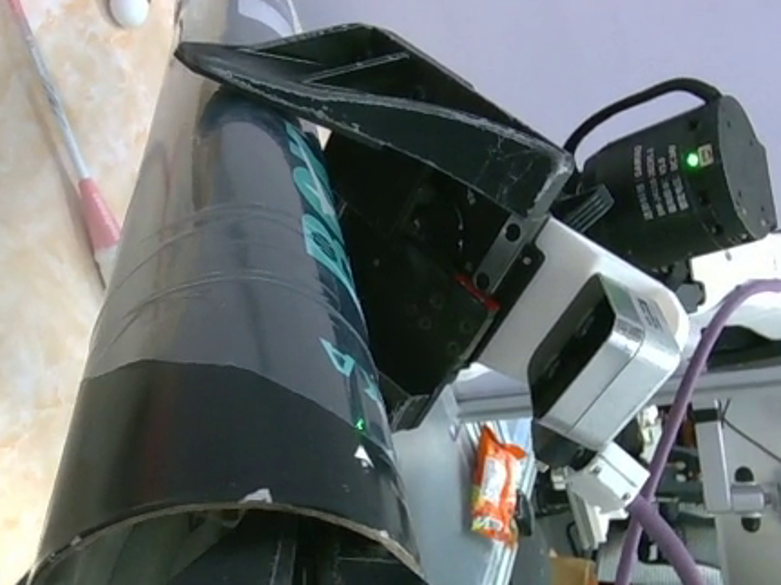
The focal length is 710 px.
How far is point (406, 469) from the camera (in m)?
0.82
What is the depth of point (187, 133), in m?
0.20
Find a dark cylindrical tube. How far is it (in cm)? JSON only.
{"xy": [229, 395], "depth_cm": 11.2}
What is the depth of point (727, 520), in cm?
95.7
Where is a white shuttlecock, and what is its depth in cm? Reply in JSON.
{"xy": [136, 0], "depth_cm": 48.8}
